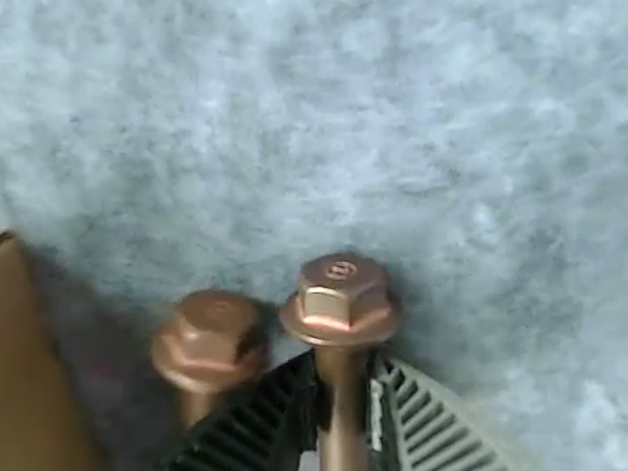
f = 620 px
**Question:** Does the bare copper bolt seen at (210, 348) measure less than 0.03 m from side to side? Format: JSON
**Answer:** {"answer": true}

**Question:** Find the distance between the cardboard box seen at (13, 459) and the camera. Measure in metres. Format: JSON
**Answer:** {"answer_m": 0.104}

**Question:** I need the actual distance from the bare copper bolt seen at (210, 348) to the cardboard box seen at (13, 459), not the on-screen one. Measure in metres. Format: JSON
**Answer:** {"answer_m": 0.037}

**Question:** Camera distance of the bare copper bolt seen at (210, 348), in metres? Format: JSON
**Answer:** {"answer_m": 0.105}

